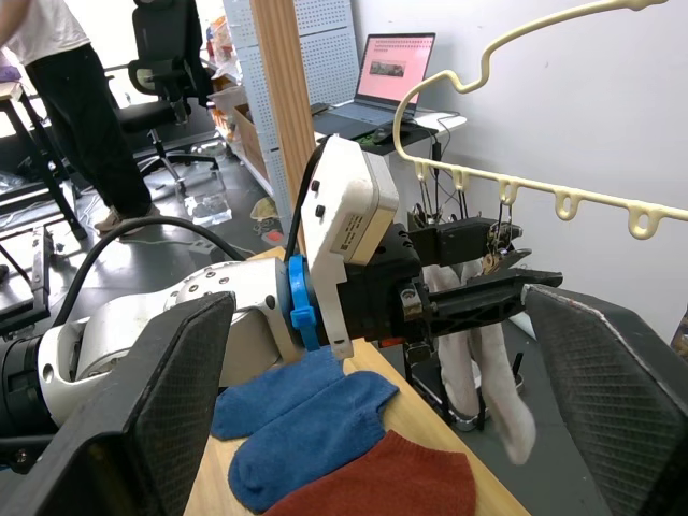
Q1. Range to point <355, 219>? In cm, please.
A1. Maybe 17.8 centimeters.

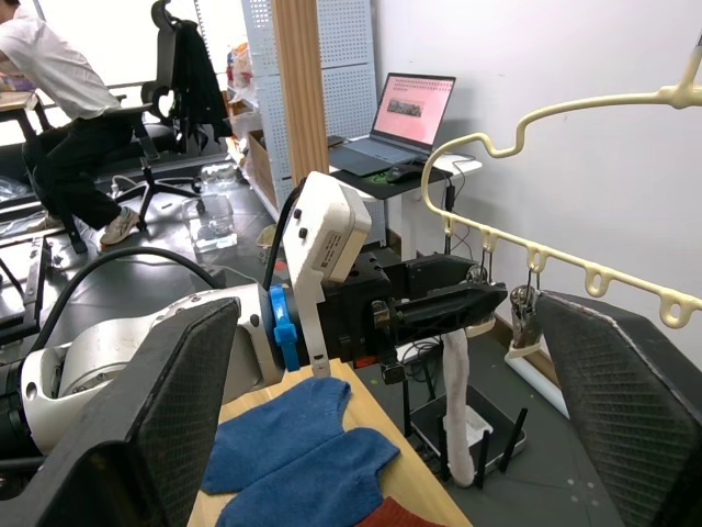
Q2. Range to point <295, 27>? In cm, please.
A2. Maybe 44.6 centimeters.

